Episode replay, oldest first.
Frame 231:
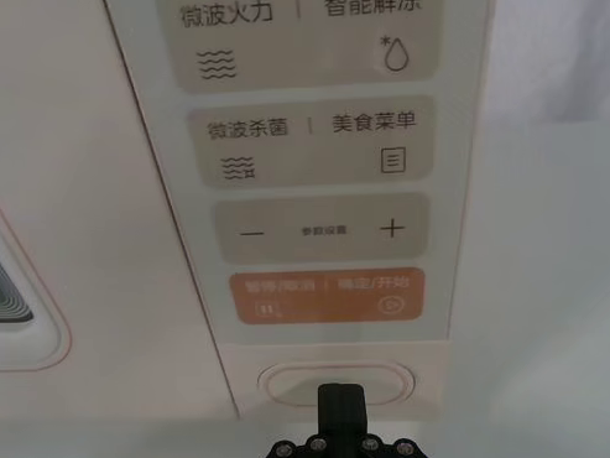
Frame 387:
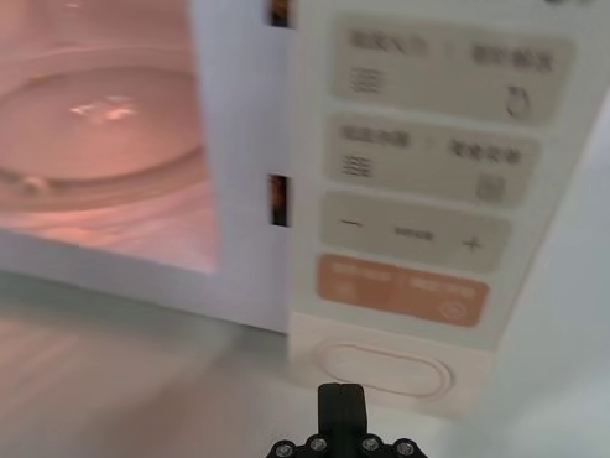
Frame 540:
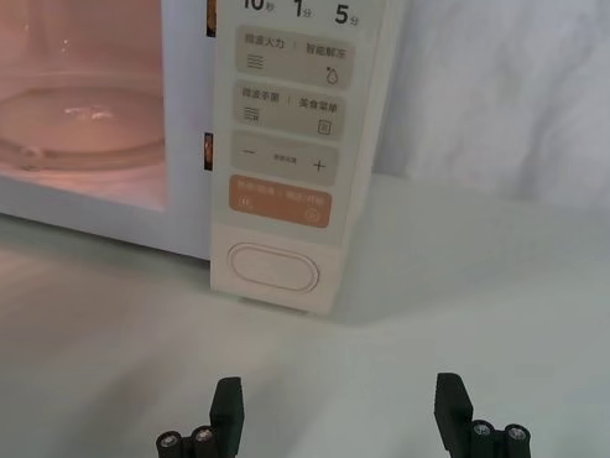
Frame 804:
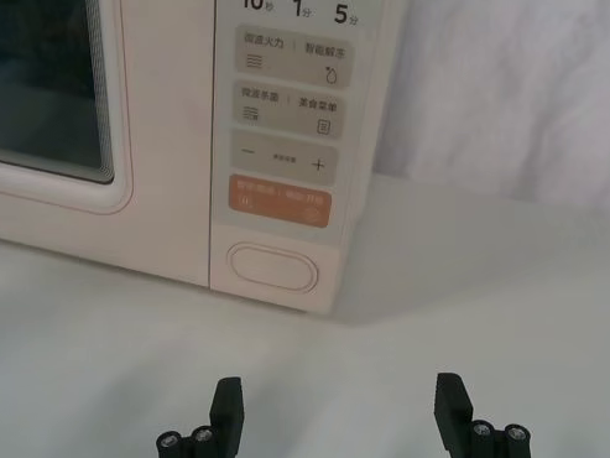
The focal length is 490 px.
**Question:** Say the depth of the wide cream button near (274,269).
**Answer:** approx. 29.8 centimeters

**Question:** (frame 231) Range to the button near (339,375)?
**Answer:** approx. 17.5 centimeters

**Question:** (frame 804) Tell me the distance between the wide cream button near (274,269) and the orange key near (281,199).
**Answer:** approx. 4.8 centimeters

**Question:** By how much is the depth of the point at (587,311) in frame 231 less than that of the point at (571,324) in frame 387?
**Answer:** 5.1 centimeters

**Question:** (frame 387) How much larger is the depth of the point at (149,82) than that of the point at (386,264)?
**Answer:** approx. 23.9 centimeters

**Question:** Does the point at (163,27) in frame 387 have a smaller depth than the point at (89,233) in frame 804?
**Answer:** no

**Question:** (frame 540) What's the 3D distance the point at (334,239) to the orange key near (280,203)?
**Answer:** approx. 3.7 centimeters

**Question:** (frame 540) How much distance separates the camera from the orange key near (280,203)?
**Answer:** approx. 27.4 centimeters

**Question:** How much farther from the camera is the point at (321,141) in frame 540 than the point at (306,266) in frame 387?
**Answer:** 6.1 centimeters

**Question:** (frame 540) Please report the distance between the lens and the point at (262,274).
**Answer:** approx. 30.2 centimeters

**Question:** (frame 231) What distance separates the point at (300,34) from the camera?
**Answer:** approx. 10.2 centimeters

